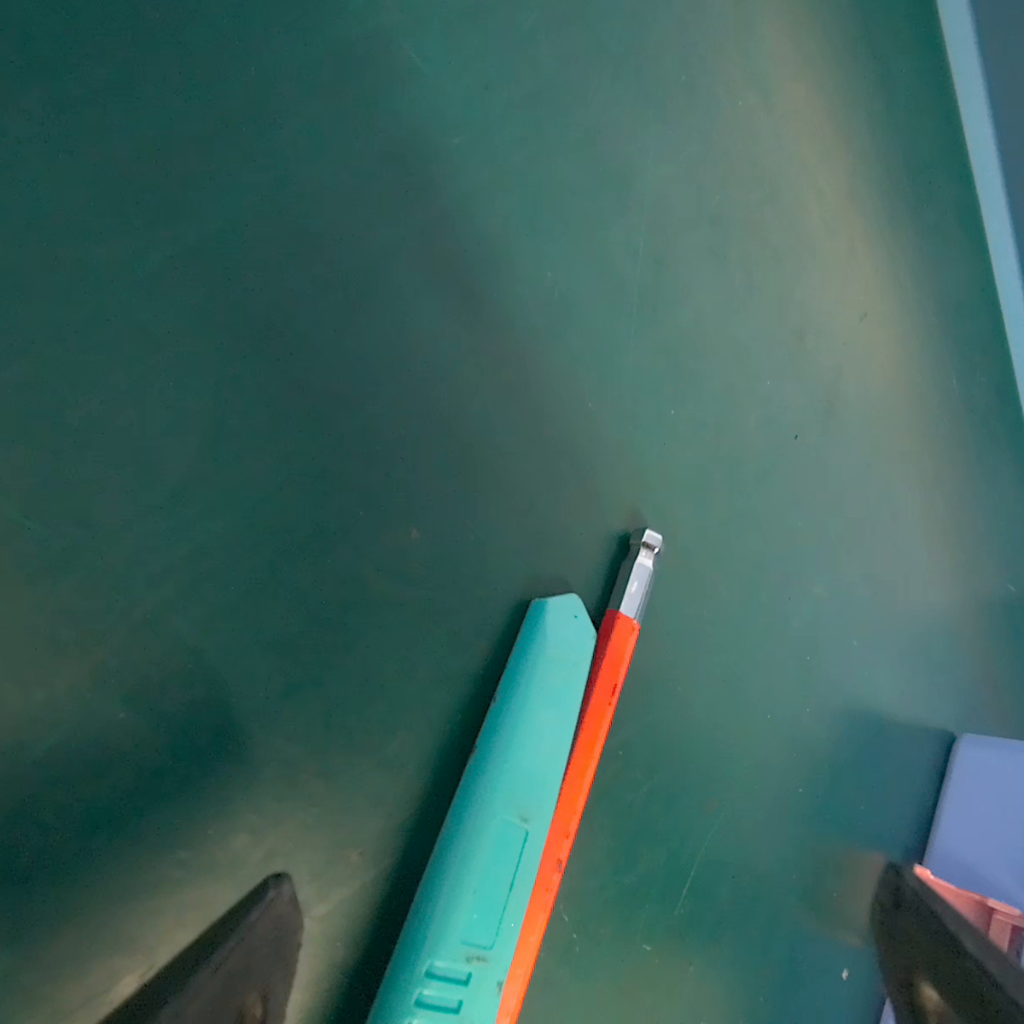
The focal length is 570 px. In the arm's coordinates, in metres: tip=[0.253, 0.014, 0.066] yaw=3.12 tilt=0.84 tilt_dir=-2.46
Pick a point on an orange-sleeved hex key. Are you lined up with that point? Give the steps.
Orange-sleeved hex key: pixel (617, 634)
Going straight down, the gripper lands at: (428, 791)
Gap right in the image: about 0.053 m
Gap up in the image: about 0.032 m
Image right, in the arm's axes = (cos(yaw), sin(yaw)) = (cos(3.12), sin(3.12)) = (-1.000, 0.022)
Image up, in the arm's axes = (-sin(yaw), cos(yaw)) = (-0.022, -1.000)
Move = gap right * image right + gap up * image up = 0.053 * (-1.000, 0.022) + 0.032 * (-0.022, -1.000) = (-0.054, -0.031) m
Target = tip + move = (0.253, 0.014) + (-0.054, -0.031) = (0.199, -0.017) m
Length of the move = sqrt((-0.054)^2 + (-0.031)^2) = 0.062 m
Lined up (within 0.02 m)? 0.062 >= 0.02, so no
